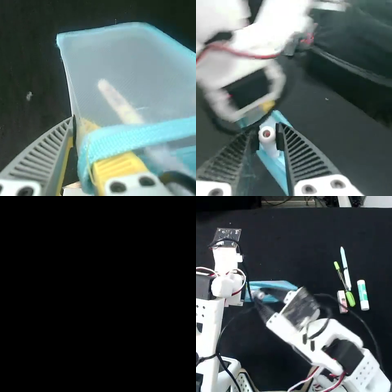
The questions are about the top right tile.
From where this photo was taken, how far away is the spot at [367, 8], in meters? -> 0.535
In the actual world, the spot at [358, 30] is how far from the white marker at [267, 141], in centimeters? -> 51.1
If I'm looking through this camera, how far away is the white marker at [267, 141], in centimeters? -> 12.3
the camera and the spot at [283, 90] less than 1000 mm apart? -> yes
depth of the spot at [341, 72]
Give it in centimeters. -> 54.2
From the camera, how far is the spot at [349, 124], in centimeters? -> 45.1
